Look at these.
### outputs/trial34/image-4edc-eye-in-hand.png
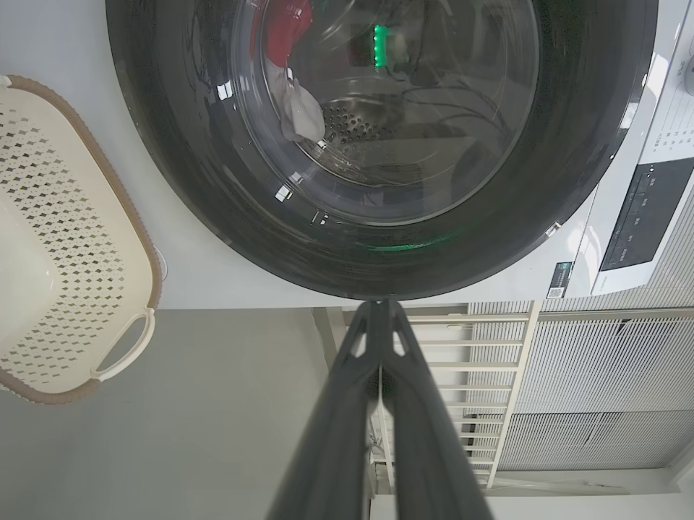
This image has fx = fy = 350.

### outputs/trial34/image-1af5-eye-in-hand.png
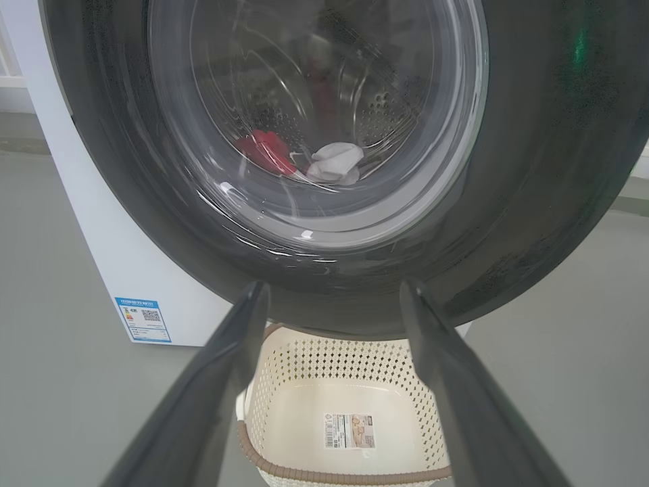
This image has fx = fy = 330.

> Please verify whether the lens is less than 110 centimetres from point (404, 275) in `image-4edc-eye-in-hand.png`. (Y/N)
Y
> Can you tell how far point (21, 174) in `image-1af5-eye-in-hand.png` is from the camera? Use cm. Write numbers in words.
one hundred eighteen centimetres
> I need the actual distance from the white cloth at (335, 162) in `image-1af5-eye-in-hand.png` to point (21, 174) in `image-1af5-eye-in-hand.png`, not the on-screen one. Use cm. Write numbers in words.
one hundred thirty-one centimetres
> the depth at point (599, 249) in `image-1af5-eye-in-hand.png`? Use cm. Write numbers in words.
one hundred six centimetres
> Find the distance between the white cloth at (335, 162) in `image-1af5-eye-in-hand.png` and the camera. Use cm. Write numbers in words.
forty-nine centimetres
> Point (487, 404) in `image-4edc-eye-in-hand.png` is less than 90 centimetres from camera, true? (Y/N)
N
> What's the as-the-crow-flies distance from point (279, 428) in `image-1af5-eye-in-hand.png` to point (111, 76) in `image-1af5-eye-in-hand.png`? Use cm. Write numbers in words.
fifty-three centimetres
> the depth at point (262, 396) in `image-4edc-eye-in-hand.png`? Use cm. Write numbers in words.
one hundred fifteen centimetres
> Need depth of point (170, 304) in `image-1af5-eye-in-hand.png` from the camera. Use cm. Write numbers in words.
fifty-five centimetres
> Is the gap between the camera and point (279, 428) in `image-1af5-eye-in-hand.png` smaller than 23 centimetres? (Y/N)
N
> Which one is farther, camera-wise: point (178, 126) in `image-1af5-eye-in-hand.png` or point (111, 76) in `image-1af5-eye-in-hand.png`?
point (178, 126) in `image-1af5-eye-in-hand.png`
